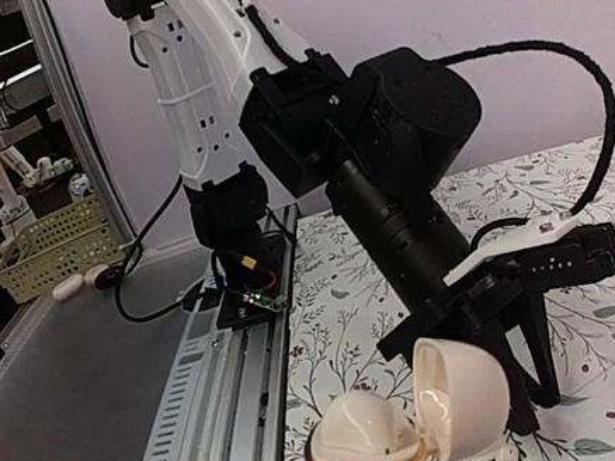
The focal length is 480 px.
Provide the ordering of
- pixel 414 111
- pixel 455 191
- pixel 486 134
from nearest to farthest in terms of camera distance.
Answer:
pixel 414 111, pixel 455 191, pixel 486 134

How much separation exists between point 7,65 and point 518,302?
91.9cm

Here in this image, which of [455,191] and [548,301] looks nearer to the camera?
[548,301]

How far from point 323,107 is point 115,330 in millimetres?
455

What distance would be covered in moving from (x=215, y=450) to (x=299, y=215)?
480 mm

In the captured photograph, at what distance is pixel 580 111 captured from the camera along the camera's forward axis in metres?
0.709

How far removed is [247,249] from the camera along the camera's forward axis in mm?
552

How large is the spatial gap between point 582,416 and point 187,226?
67.0cm

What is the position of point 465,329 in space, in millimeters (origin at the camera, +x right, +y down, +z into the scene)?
(83, 52, 239)

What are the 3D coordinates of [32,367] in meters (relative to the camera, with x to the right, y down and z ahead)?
(-0.399, 0.188, 0.594)

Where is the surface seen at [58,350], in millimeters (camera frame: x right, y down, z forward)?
(-362, 166, 613)

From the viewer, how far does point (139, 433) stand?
408 mm

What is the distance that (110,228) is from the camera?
801 mm

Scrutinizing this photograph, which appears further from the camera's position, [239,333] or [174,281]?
[174,281]

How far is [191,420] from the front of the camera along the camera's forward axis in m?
0.401

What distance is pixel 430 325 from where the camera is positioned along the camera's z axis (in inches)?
9.44

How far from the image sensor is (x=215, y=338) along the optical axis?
1.682ft

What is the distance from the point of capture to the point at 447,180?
2.240ft

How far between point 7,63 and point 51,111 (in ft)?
0.433

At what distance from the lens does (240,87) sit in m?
0.318

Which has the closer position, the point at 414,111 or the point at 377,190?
the point at 414,111

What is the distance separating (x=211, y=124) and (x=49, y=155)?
93.2 centimetres

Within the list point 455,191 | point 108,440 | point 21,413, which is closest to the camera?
point 108,440
